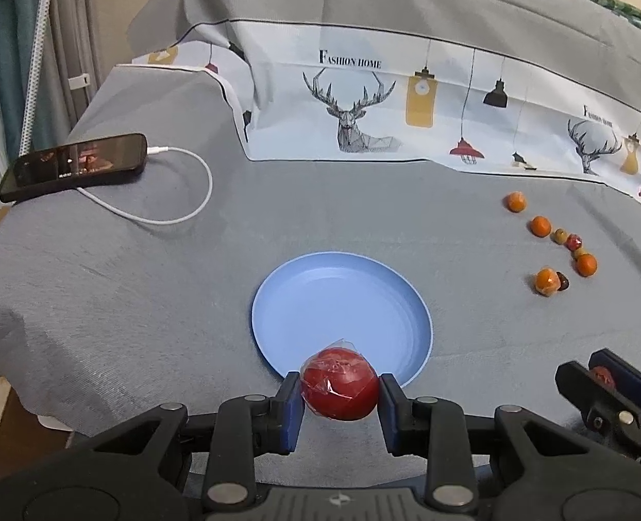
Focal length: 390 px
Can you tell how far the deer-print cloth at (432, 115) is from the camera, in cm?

74.8 cm.

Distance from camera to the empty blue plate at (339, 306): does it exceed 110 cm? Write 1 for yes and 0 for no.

0

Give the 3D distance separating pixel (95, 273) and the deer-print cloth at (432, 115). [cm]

My estimate is 70.6 cm.

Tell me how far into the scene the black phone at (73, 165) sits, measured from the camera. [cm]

Roughly 31.3 cm from the viewpoint.

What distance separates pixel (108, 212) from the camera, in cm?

Close to 30.6 cm.

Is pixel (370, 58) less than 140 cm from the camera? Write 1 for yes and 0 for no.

1

